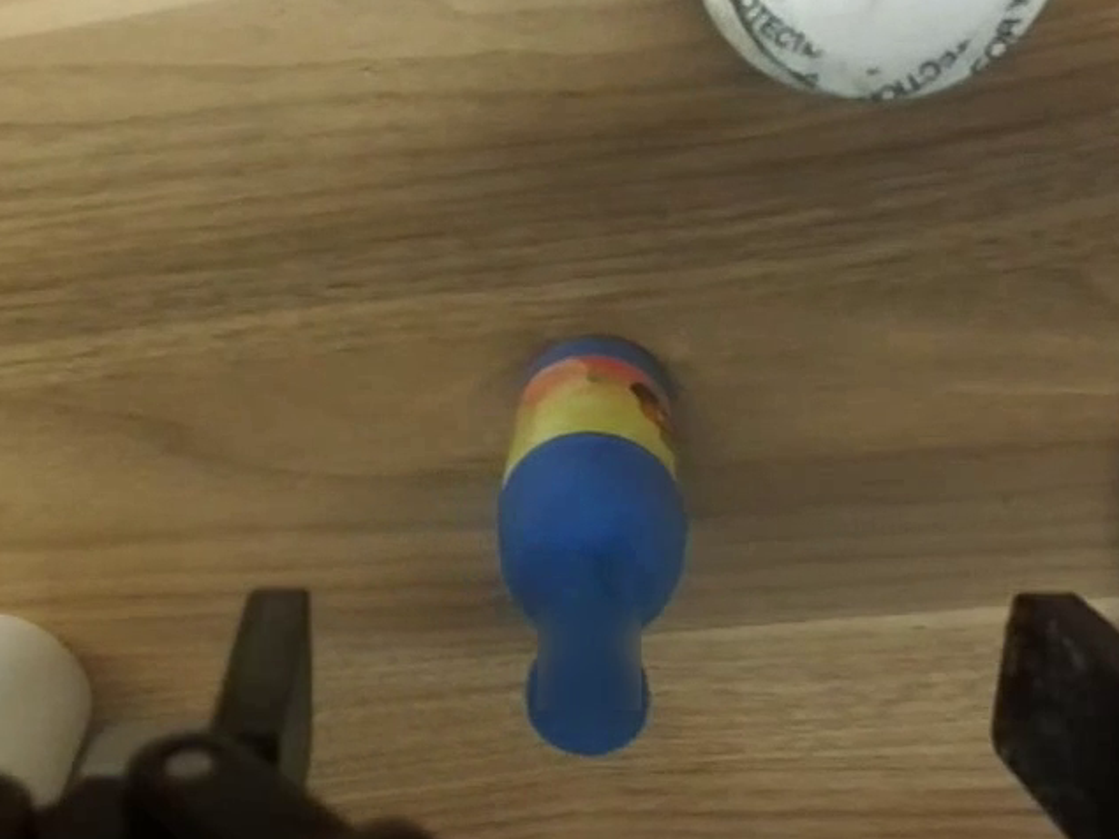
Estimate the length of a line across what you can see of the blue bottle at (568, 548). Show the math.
Real span ≈ 3.1 cm
Opposite edges: (497, 555), (685, 538)
Apparent span = √((685 − 497)² + (555 − 538)²) = 189 px
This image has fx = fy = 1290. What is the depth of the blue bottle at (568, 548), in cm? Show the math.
Distance from the camera = focal length × real span ÷ apparent span = 1290 × 3.1 ÷ 189 = 21.2 cm
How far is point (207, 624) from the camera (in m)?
0.315
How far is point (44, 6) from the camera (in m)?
0.255
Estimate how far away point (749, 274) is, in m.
0.261
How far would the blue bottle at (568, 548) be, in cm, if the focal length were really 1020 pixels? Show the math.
Distance from the camera = focal length × real span ÷ apparent span = 1020 × 3.1 ÷ 189 = 16.7 cm
